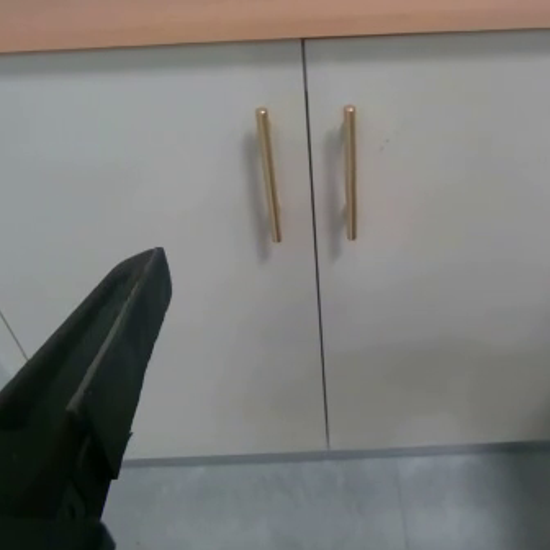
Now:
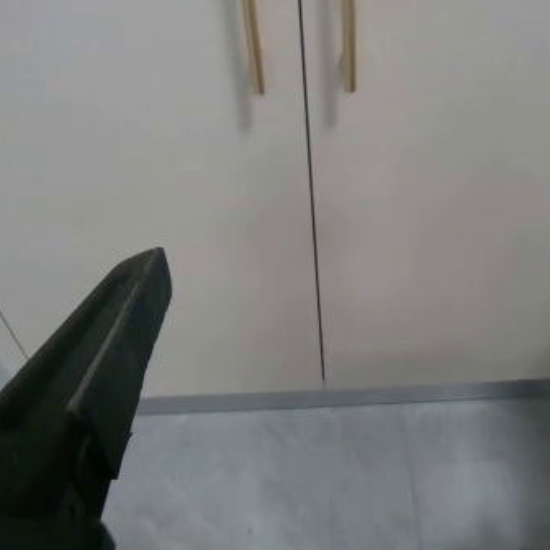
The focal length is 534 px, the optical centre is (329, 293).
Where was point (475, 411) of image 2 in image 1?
[463, 464]
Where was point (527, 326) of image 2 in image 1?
[506, 400]
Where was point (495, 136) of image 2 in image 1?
[474, 262]
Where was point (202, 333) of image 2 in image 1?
[222, 409]
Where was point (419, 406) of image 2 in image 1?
[413, 458]
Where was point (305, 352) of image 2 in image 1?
[311, 422]
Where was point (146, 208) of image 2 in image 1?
[177, 317]
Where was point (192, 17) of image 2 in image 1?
[220, 182]
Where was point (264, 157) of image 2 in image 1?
[278, 280]
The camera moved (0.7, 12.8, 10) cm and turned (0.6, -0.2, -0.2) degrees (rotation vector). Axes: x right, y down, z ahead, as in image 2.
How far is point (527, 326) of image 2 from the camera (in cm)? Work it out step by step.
Same point in image 1: (506, 400)
Lens distortion: small
With the camera's turn undone = (506, 400) rotated by (-0.6, 0.2, 0.2) degrees = (508, 407)
Parallax in y = 407 - 326 = 81 px
Pixels from centre = 407 - 293 = 114 px
Depth = (focal length × move down - pixels from centre × move ahead) / parallax = (534 × 12.8 - 114 × 10) / 81 = (6835.2 - 1140) / 81 = 5695.2 / 81 = 70.3 cm
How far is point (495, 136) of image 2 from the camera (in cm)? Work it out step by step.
Same point in image 1: (474, 262)
Lens distortion: small
With the camera's turn undone = (474, 262) rotated by (-0.6, 0.2, 0.2) degrees = (476, 268)
Parallax in y = 268 - 136 = 132 px
Pixels from centre = 268 - 293 = -25 px
Depth = (focal length × move down - pixels from centre × move ahead) / parallax = (534 × 12.8 - (-25) × 10) / 132 = (6835.2 - (-250)) / 132 = 7085.2 / 132 = 53.7 cm
